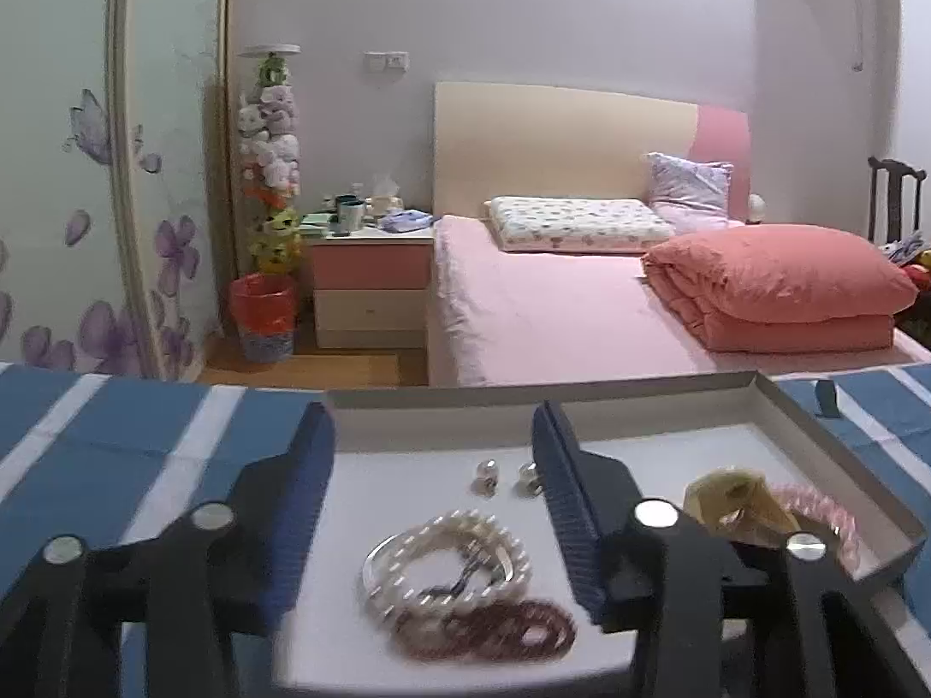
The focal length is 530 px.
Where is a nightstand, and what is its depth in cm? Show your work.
Location: (372, 275)
Edges: (370, 226), (370, 347)
Size in the image = 347 - 226 = 121 px
True size ≈ 45.8 cm
Distance from the camera = focal length * true size / size in the image = 530 * 45.8 / 121 = 200.6 cm
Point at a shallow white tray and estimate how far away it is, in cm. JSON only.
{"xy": [410, 449], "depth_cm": 31.6}
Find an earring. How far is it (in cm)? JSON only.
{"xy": [486, 476], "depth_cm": 29.4}
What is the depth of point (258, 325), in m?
1.807
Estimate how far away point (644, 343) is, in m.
1.140
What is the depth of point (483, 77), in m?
2.010
